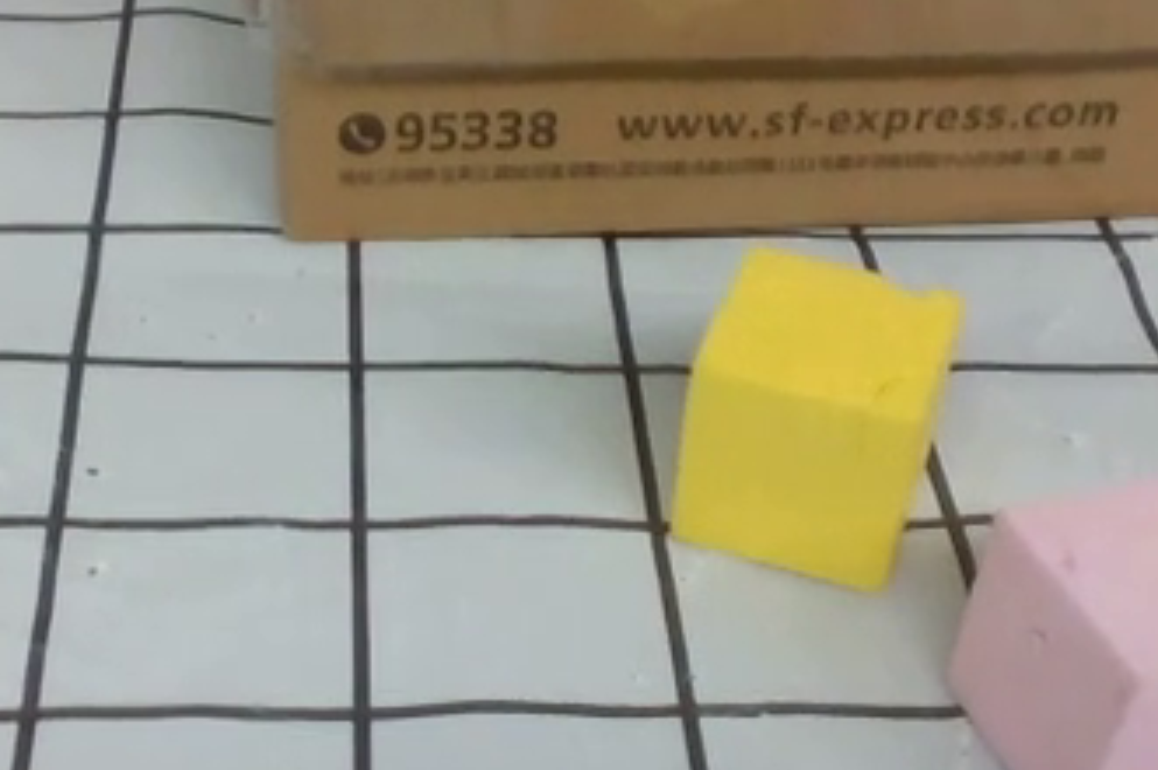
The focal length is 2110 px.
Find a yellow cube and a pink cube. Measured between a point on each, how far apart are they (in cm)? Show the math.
Yellow cube: pixel (813, 414), depth ≈ 30.6 cm
Pink cube: pixel (1145, 652), depth ≈ 27.0 cm
Difference across the image ≈ 4.7 cm
Depth difference = 30.6 − 27.0 = 3.6 cm
Straight-line distance = √(difference across the image² + depth difference²) = √(4.7² + 3.6²) = 5.9 cm
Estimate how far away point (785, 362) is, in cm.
31.1
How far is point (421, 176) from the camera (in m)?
0.38
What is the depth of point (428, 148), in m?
0.37
